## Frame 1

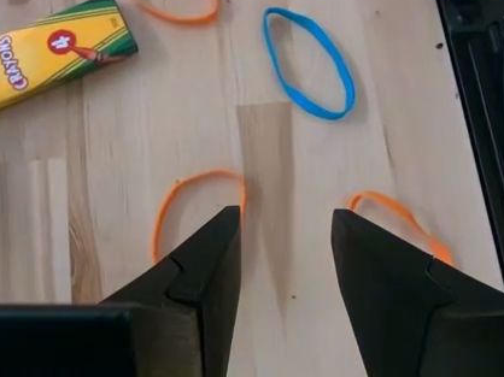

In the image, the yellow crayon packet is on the left.
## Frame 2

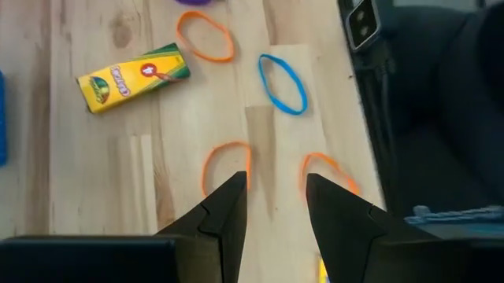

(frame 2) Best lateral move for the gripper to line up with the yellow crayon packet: left.
